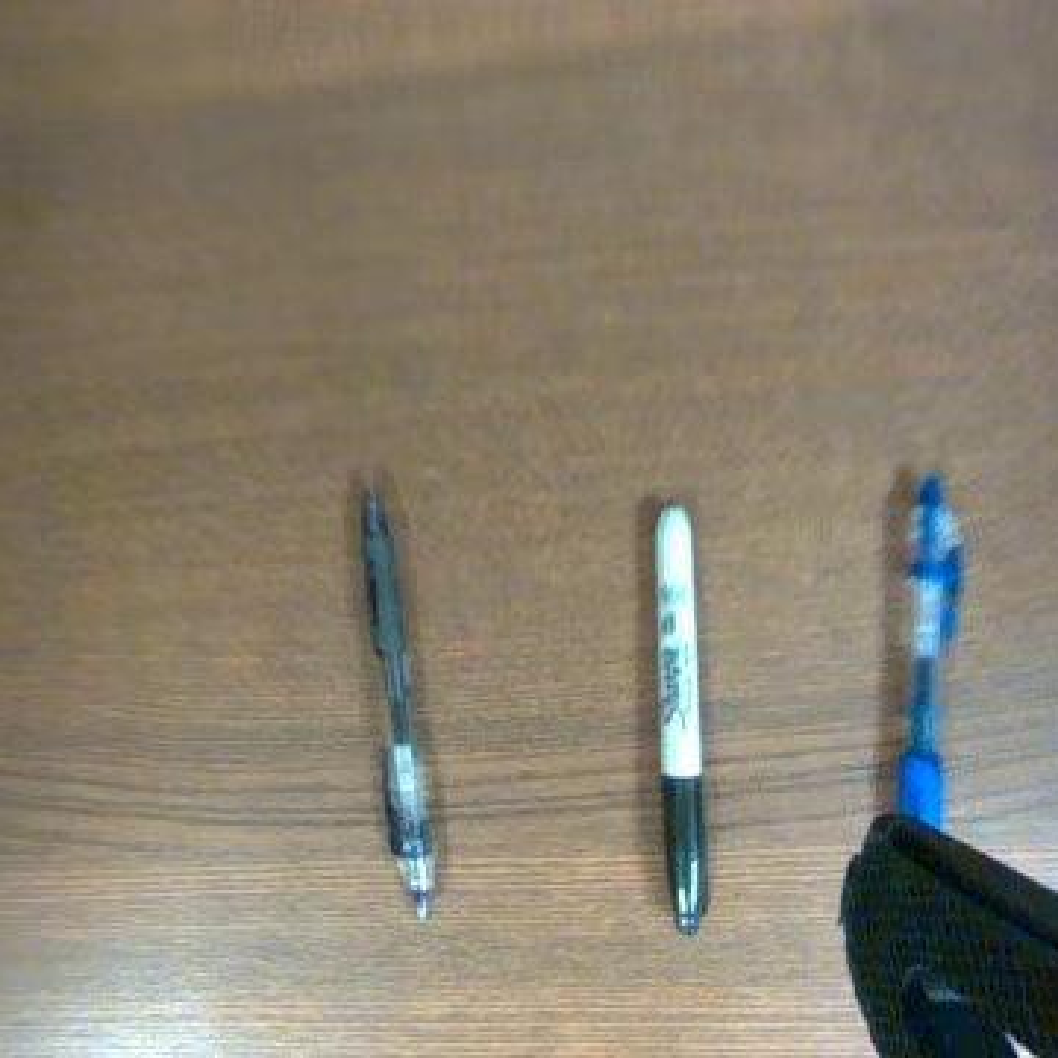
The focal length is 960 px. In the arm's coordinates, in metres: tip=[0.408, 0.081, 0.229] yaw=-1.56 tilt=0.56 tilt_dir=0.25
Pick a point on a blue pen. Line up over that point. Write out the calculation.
Blue pen: at (936, 571)
Spot straight below the gripper: (516, 692)
Error right in the image ≈ 0.133 m
Error up in the image ≈ 0.041 m
Image right, in the arm's axes = (cos(yaw), sin(yaw)) = (cos(-1.56), sin(-1.56)) = (0.011, -1.000)
Image up, in the arm's axes = (-sin(yaw), cos(yaw)) = (1.000, 0.011)
Move = error right · image right + error up · image up = 0.133 · (0.011, -1.000) + 0.041 · (1.000, 0.011) = (0.042, -0.133) m
Goal = tip + move = (0.408, 0.081) + (0.042, -0.133) = (0.450, -0.052) m
Distance to move = √(0.042² + (-0.133)²) = 0.139 m
Lined up before the move (within 0.02 m)? 0.139 ≥ 0.02, so no
